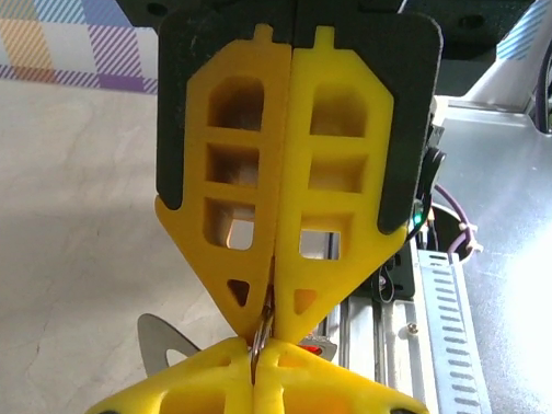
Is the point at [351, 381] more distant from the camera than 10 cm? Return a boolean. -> False
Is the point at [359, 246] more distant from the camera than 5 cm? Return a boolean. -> True
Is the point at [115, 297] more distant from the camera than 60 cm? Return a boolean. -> False
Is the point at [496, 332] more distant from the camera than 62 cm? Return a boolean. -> False
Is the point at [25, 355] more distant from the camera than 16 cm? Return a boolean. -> True
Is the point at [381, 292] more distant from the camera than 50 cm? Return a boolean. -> False
